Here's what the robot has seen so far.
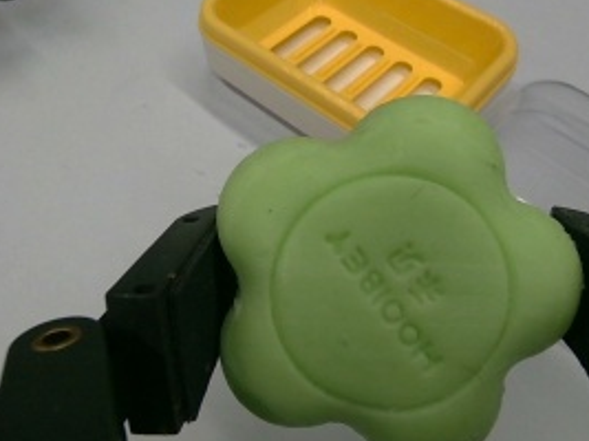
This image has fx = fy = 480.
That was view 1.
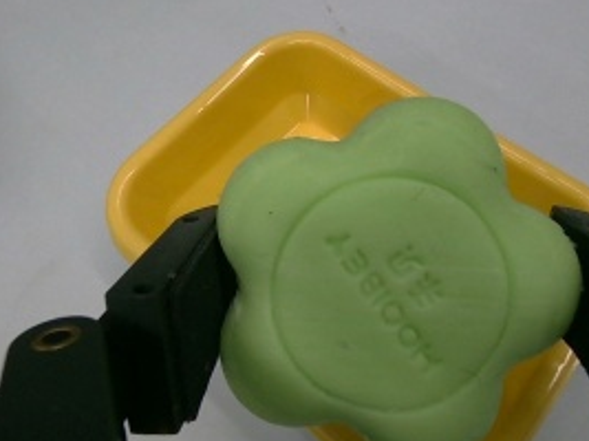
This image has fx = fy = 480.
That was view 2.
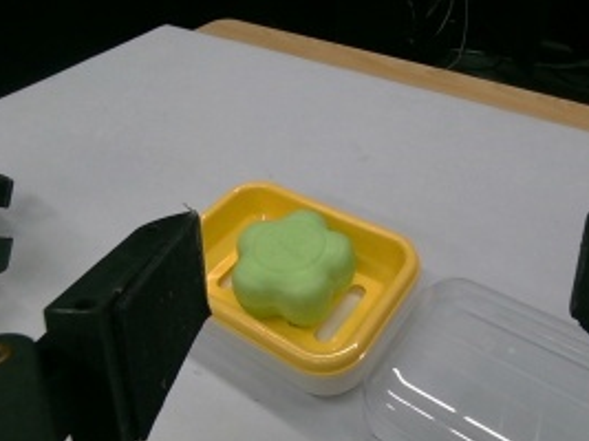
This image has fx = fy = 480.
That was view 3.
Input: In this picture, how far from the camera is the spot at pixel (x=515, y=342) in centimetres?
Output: 24.1
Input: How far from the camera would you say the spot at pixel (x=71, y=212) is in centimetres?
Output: 37.0
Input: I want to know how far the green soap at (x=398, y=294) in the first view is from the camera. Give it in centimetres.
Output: 7.0
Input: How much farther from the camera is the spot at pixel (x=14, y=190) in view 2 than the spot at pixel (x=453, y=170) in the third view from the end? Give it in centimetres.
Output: 12.8
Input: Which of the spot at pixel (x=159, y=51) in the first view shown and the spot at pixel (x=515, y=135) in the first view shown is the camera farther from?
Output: spot at pixel (x=159, y=51) in the first view shown
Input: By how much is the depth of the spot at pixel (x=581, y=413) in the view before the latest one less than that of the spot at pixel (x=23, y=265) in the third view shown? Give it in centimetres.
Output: 20.6
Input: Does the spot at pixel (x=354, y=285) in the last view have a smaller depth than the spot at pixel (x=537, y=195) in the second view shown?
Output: no
